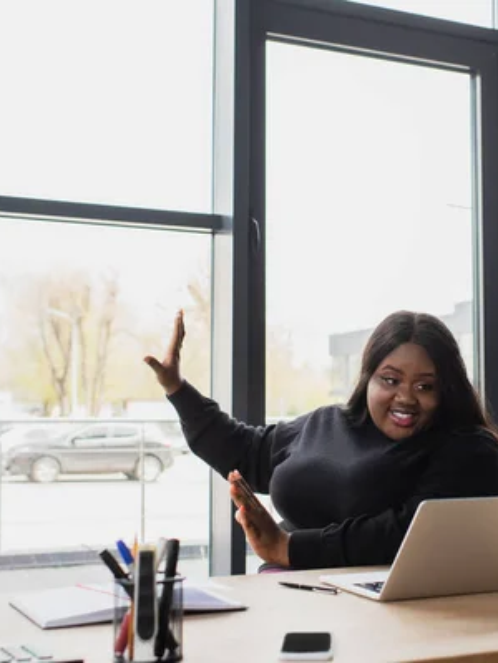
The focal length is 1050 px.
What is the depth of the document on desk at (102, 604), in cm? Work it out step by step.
Edge pixels: (18, 612), (220, 592)
True span ≈ 29.4 cm
Span in pixels = √((220 − 18)² + (612 − 592)²) = 203 px
Depth = focal length × true span ÷ span in pixels = 1050 × 29.4 ÷ 203 = 152.1 cm
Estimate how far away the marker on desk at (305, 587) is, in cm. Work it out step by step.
Edge pixels: (278, 583), (337, 591)
True span ≈ 9.9 cm
Span in pixels = √((337 − 278)² + (591 − 583)²) = 60 px
Depth = focal length × true span ÷ span in pixels = 1050 × 9.9 ÷ 60 = 173.2 cm
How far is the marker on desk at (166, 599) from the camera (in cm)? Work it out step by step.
Edge pixels: (168, 538), (166, 652)
True span ≈ 13.4 cm
Span in pixels = √((168 − 166)² + (652 − 538)²) = 114 px
Depth = focal length × true span ÷ span in pixels = 1050 × 13.4 ÷ 114 = 123.4 cm
